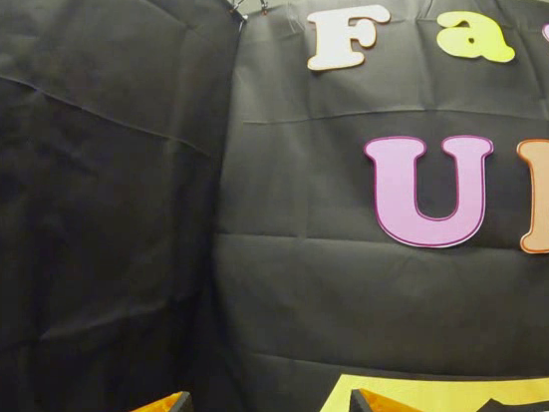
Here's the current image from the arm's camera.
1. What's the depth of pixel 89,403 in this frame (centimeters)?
37.4 centimeters
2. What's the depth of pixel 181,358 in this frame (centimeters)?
67.4 centimeters
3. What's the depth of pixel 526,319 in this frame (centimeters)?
53.3 centimeters
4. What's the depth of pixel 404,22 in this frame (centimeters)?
79.5 centimeters
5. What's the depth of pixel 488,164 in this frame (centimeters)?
64.6 centimeters
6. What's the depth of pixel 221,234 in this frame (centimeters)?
95.3 centimeters
